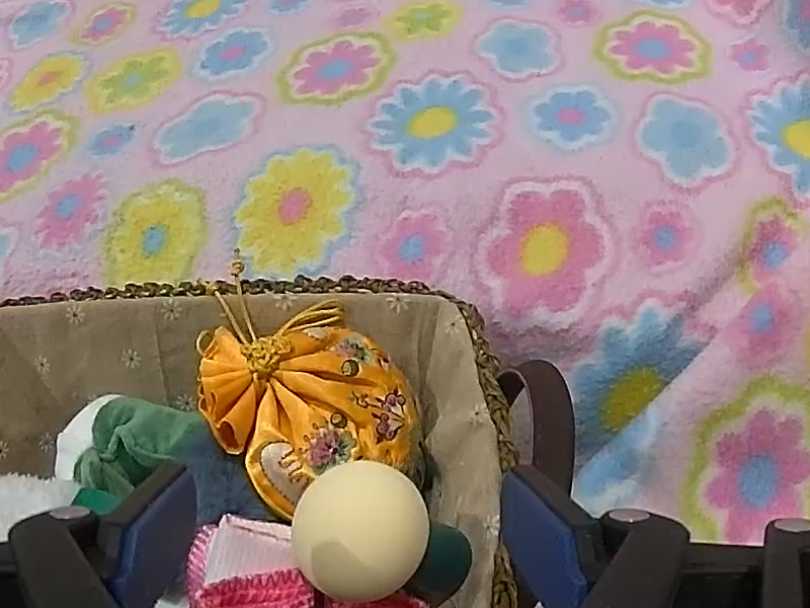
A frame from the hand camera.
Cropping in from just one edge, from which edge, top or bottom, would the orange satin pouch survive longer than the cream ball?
bottom

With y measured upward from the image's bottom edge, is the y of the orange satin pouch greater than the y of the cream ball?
yes

